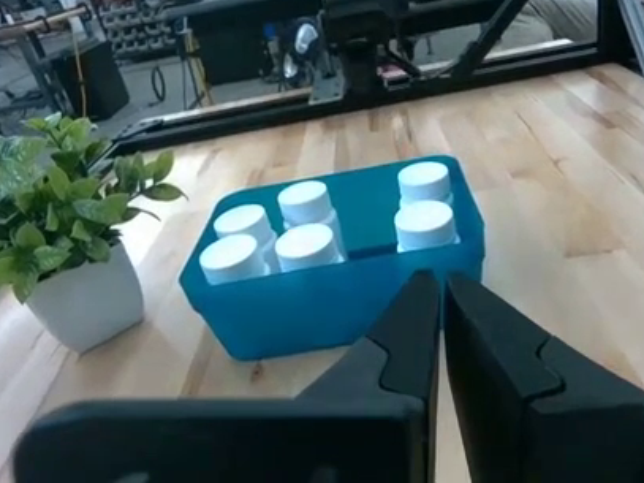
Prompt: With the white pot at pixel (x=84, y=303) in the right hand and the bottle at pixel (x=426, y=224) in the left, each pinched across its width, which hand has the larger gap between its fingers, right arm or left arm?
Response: Right arm

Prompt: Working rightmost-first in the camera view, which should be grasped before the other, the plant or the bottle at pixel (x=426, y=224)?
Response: The bottle

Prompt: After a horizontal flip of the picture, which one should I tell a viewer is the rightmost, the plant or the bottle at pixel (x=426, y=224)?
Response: The plant

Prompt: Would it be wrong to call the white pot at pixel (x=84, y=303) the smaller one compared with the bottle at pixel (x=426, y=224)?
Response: Yes

